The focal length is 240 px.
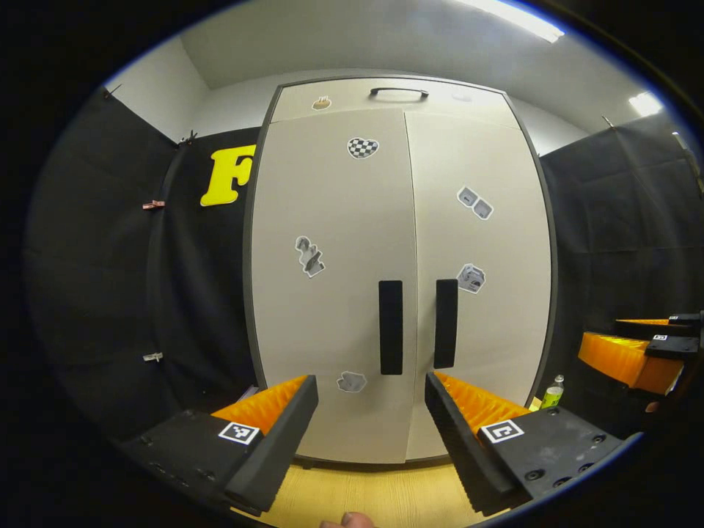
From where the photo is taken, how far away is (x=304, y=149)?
0.350 metres

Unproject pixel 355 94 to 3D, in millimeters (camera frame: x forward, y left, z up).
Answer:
(363, 3, 399)

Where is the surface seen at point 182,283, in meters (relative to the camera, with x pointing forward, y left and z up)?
(0.796, 0.715, -0.087)

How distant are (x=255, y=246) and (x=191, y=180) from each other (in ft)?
2.791

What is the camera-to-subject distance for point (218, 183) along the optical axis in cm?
84.1

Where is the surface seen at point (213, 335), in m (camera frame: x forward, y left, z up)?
(0.817, 0.590, -0.333)

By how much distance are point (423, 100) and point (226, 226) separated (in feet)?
2.778

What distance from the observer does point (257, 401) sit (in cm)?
9.8

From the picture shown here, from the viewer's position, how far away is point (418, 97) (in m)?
0.345

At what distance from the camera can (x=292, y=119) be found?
1.185 ft

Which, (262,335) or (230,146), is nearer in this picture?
(262,335)

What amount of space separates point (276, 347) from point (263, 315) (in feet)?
0.202

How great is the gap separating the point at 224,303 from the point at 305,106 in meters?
0.829

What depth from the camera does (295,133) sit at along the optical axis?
0.356 m

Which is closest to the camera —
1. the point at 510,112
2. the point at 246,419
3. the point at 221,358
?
the point at 246,419

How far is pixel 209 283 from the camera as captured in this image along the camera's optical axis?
82.8 cm

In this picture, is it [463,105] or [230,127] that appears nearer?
[463,105]

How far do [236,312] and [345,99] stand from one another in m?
0.886

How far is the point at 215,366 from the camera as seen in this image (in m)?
0.806

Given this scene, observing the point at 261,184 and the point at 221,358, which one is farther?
the point at 221,358

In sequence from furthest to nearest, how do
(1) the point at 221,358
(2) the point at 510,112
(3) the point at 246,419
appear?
(1) the point at 221,358 > (2) the point at 510,112 > (3) the point at 246,419

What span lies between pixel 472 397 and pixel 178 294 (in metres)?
1.062

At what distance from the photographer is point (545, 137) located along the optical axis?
0.819 metres
